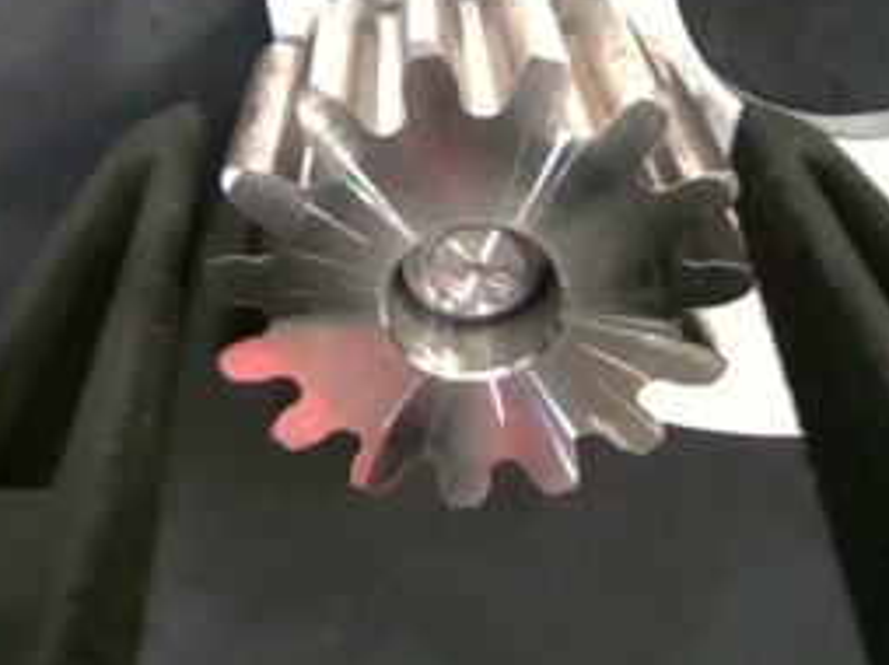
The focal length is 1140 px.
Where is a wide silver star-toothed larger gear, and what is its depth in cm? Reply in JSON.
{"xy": [481, 176], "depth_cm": 10.1}
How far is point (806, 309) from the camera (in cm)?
9.7
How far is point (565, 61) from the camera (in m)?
0.10
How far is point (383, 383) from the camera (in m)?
0.11
